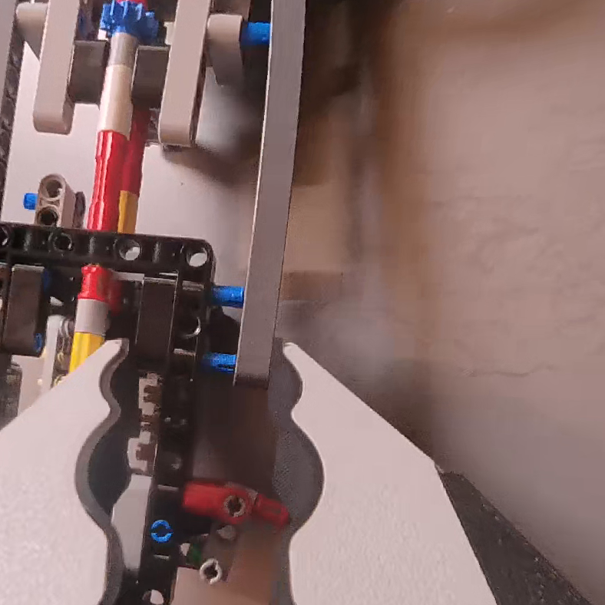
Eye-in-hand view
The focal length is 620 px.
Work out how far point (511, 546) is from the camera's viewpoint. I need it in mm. About 83 mm.
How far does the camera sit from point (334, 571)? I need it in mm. That's 75 mm.
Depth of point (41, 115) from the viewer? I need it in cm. That's 15.1 cm.
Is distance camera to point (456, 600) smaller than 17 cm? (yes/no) Yes.
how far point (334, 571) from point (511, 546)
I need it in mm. Close to 25 mm.
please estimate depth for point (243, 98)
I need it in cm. 19.4 cm from the camera.
